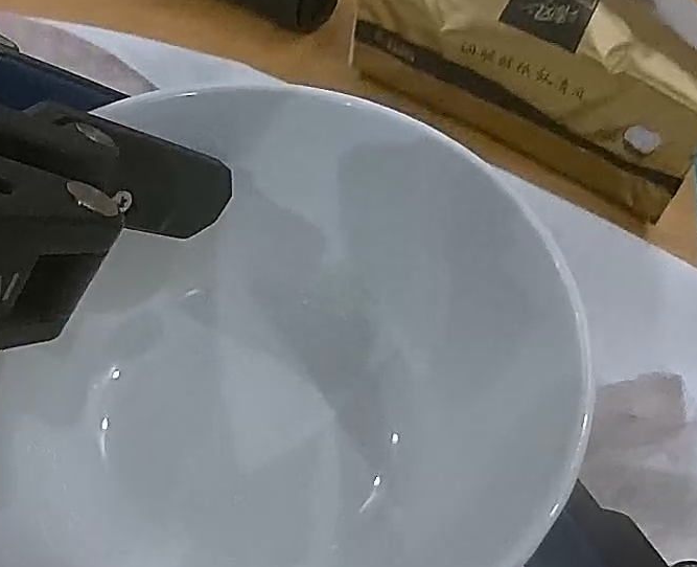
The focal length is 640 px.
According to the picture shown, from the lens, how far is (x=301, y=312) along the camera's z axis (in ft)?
0.501

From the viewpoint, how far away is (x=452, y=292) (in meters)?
0.139

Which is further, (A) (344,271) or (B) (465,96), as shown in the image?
(B) (465,96)

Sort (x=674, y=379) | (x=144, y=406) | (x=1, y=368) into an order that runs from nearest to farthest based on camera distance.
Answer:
1. (x=1, y=368)
2. (x=144, y=406)
3. (x=674, y=379)

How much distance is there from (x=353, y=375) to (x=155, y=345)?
0.151ft

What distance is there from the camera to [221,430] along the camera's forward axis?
137 millimetres

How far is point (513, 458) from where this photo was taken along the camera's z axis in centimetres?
10.7

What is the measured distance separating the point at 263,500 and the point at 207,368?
0.034 meters

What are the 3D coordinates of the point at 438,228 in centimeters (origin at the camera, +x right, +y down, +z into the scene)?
(2.0, -1.2, 14.1)

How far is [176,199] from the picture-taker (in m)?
0.125

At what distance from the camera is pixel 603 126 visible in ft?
0.782

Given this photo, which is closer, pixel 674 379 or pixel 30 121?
pixel 30 121

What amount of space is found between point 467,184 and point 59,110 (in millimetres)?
83

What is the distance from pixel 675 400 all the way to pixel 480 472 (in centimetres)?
10.6

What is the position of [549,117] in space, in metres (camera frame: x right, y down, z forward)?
(0.084, -0.066, 0.249)

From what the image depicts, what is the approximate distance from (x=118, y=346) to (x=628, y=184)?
0.210 m

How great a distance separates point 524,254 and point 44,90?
101 millimetres

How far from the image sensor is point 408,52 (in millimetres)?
264

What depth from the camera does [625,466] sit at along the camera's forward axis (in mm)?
196

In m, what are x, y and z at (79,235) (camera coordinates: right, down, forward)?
(-0.029, -0.005, 0.065)

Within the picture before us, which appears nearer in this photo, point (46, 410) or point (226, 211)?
point (46, 410)

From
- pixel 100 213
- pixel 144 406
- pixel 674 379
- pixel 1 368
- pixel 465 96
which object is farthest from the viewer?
pixel 465 96

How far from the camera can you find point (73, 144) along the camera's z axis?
79 mm
